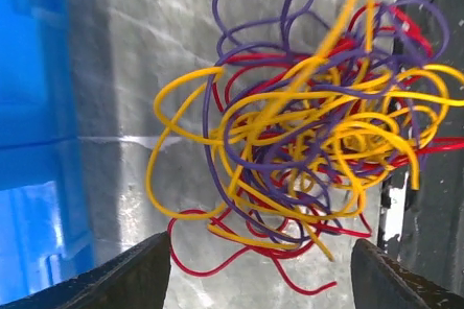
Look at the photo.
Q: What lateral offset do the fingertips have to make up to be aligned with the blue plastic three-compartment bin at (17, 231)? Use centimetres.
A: left 8.1 centimetres
